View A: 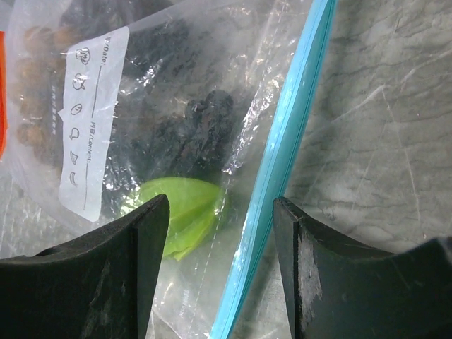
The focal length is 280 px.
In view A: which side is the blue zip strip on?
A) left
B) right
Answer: B
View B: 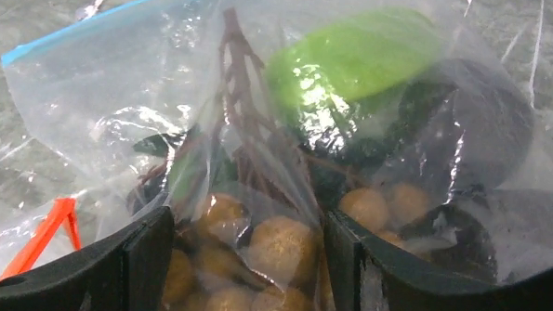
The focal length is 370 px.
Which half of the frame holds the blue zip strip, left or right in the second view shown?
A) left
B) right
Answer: A
